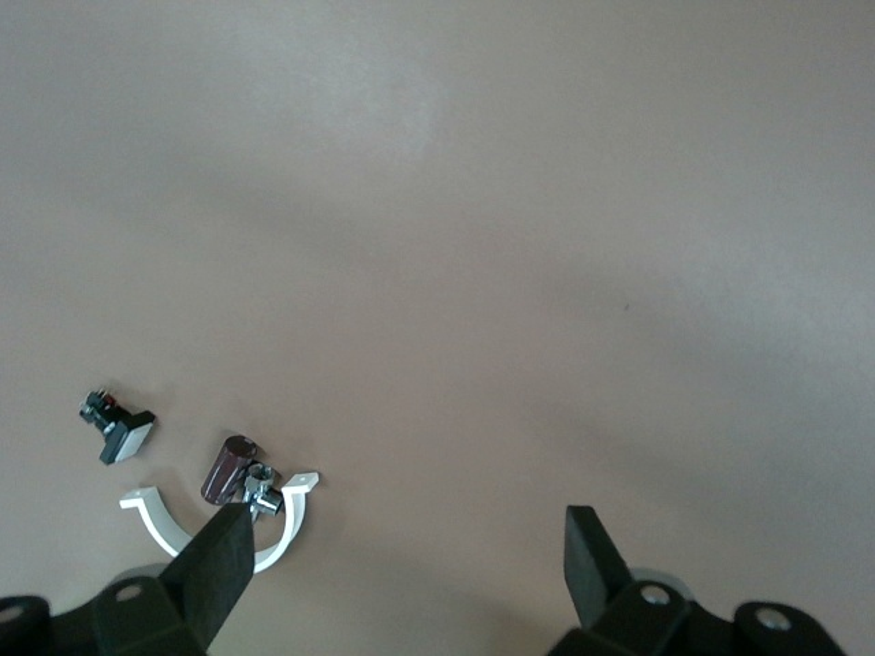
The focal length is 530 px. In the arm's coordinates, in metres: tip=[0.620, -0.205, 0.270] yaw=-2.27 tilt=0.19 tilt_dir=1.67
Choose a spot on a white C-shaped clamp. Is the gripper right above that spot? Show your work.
White C-shaped clamp: at (171, 539)
Going straight down, the gripper lands at: (474, 335)
Error right in the picture: about -0.294 m
Error up in the picture: about -0.208 m
Picture right, in the arm's axes = (cos(yaw), sin(yaw)) = (cos(-2.27), sin(-2.27)) = (-0.644, -0.765)
Picture up, in the arm's axes = (-sin(yaw), cos(yaw)) = (0.765, -0.644)
Move = error right * picture right + error up * picture up = -0.294 * (-0.644, -0.765) + (-0.208) * (0.765, -0.644) = (0.030, 0.359) m
New position = tip + move = (0.620, -0.205) + (0.030, 0.359) = (0.650, 0.154) m
Distance to move = sqrt(0.030^2 + 0.359^2) = 0.360 m
Lined up (within 0.02 m)? 0.360 >= 0.02, so no
